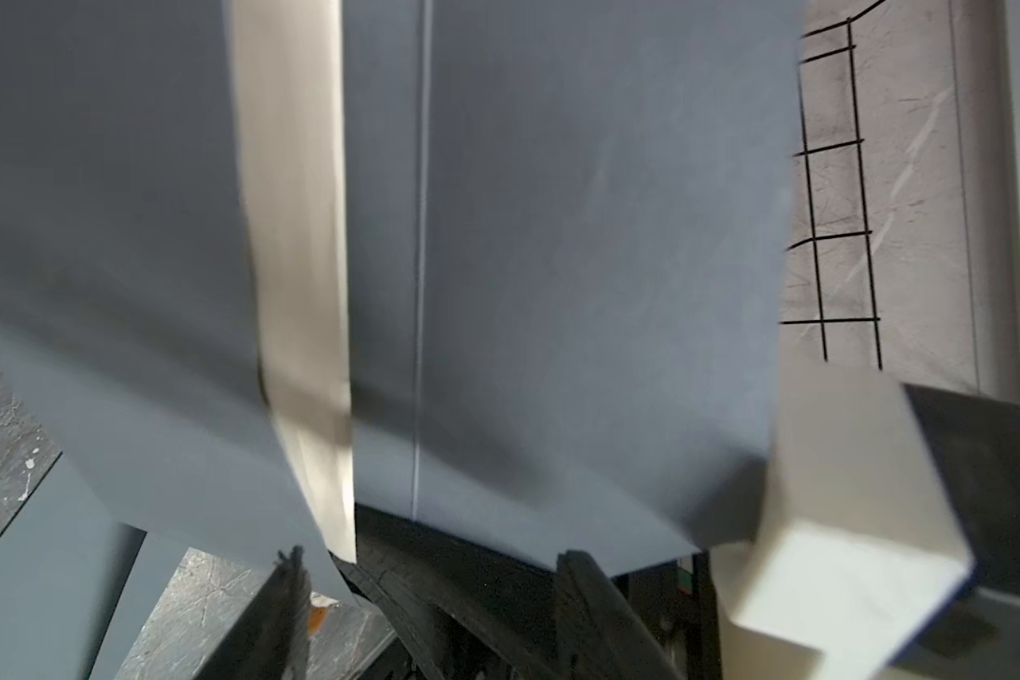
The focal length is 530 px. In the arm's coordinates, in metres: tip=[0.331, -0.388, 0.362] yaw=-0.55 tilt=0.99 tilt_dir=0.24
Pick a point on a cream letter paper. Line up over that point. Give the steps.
Cream letter paper: at (291, 162)
Where the gripper would land: (20, 445)
Error right in the image ≈ -0.041 m (measured in the arm's xy plane; from this camera angle, the point appears right of the landing spot)
Error up in the image ≈ 0.059 m
Image right, in the arm's axes = (cos(yaw), sin(yaw)) = (cos(-0.55), sin(-0.55)) = (0.853, -0.523)
Image up, in the arm's axes = (-sin(yaw), cos(yaw)) = (0.523, 0.853)
Move = error right * image right + error up * image up = -0.041 * (0.853, -0.523) + 0.059 * (0.523, 0.853) = (-0.004, 0.072) m
New position = tip + move = (0.331, -0.388) + (-0.004, 0.072) = (0.327, -0.316) m
Distance to move = sqrt((-0.004)^2 + 0.072^2) = 0.072 m
Lined up before the move (within 0.02 m)? 0.072 >= 0.02, so no
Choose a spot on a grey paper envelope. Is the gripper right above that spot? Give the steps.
Grey paper envelope: at (580, 162)
Where the gripper would land: (20, 445)
Error right in the image ≈ -0.025 m (measured in the arm's xy plane; from this camera angle, the point appears right of the landing spot)
Error up in the image ≈ 0.055 m
Image right, in the arm's axes = (cos(yaw), sin(yaw)) = (cos(-0.55), sin(-0.55)) = (0.853, -0.523)
Image up, in the arm's axes = (-sin(yaw), cos(yaw)) = (0.523, 0.853)
Move = error right * image right + error up * image up = -0.025 * (0.853, -0.523) + 0.055 * (0.523, 0.853) = (0.007, 0.060) m
New position = tip + move = (0.331, -0.388) + (0.007, 0.060) = (0.338, -0.328) m
Distance to move = sqrt(0.007^2 + 0.060^2) = 0.060 m
Lined up (within 0.02 m)? 0.060 >= 0.02, so no
